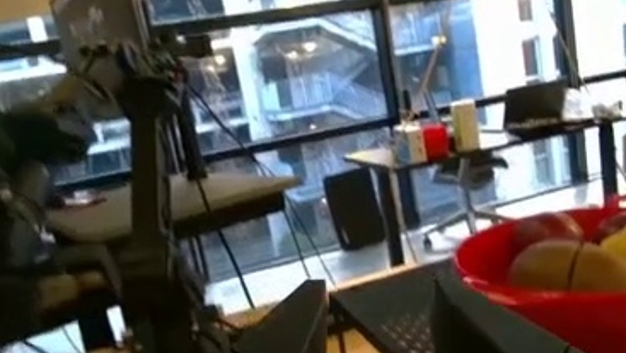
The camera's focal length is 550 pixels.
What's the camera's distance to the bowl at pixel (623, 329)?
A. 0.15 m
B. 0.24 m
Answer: B. 0.24 m
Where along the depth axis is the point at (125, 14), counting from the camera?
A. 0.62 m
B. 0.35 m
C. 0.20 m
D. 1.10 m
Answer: D. 1.10 m
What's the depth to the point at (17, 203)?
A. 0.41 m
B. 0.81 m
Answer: A. 0.41 m
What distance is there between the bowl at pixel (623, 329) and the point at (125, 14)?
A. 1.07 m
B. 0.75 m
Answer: A. 1.07 m
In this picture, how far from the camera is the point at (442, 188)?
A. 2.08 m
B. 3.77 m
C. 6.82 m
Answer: B. 3.77 m
